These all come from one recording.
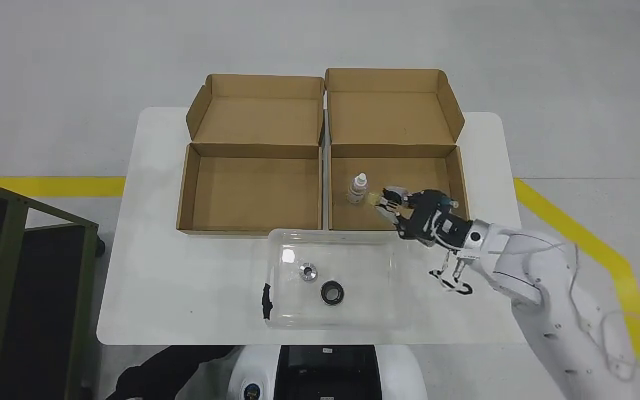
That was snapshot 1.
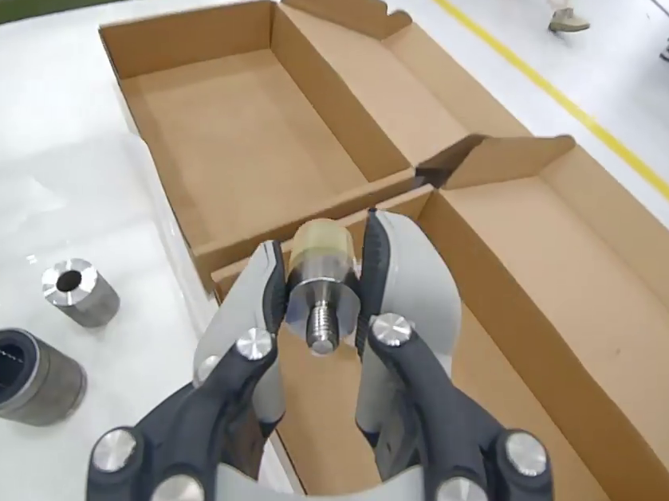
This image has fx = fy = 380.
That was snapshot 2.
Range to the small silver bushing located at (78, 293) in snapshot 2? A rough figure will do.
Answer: That's 11 inches.
